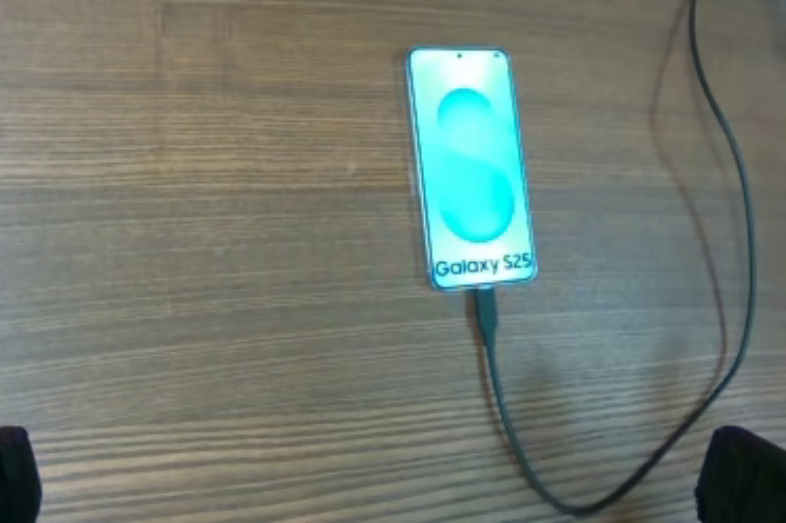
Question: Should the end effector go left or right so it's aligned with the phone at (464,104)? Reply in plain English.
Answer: right

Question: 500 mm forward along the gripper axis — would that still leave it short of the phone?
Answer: nope

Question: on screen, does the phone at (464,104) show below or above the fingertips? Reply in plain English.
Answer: In the picture, the phone at (464,104) is above the fingertips.

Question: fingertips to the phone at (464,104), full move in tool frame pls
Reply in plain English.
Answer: Move the gripper 55 mm to the right, 47 mm down and 335 mm forward.

